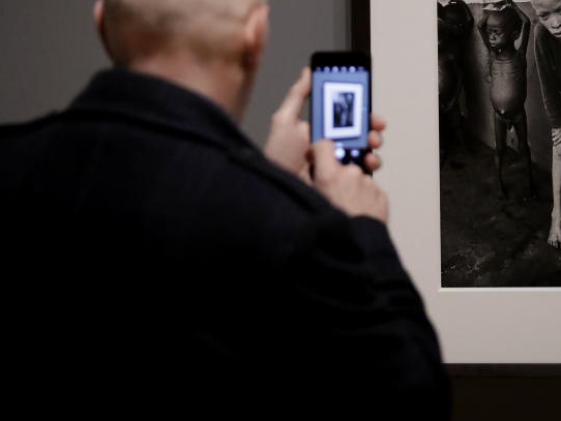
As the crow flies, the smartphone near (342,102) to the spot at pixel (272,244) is 32 centimetres.
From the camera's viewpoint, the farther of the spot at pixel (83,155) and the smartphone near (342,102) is the smartphone near (342,102).
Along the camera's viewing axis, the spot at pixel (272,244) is 84 centimetres out.
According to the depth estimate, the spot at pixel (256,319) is 85 centimetres from the camera.
